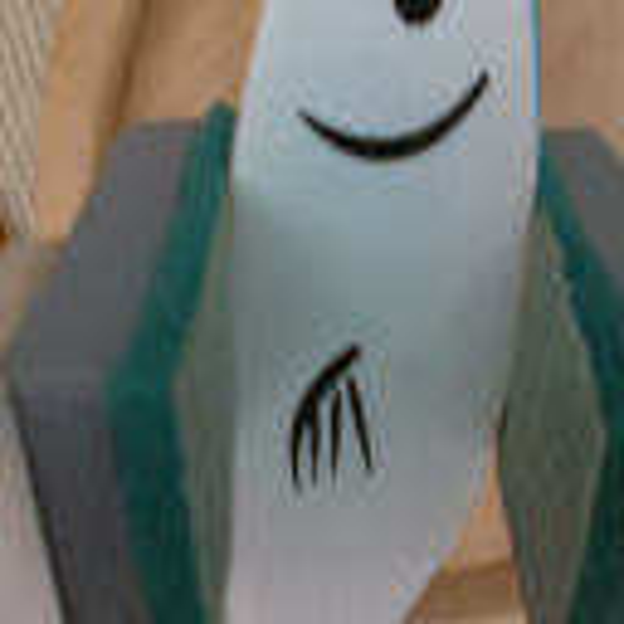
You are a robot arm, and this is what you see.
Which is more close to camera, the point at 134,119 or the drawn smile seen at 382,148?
Out of the point at 134,119 and the drawn smile seen at 382,148, closest to the camera is the drawn smile seen at 382,148.
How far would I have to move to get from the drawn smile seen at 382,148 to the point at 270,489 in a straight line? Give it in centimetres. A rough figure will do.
The distance from the drawn smile seen at 382,148 to the point at 270,489 is 4 centimetres.
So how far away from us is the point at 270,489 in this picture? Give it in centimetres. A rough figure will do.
From the viewpoint of this photo, the point at 270,489 is 9 centimetres away.
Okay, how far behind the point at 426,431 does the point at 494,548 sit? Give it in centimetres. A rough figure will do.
The point at 494,548 sits deeper in the scene than the point at 426,431, by 4 centimetres.
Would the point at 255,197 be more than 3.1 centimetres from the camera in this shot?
Yes
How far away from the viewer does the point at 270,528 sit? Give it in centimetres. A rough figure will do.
From where the picture was taken, the point at 270,528 is about 9 centimetres away.
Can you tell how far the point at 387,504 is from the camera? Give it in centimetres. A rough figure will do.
The camera sees the point at 387,504 at a depth of 9 centimetres.
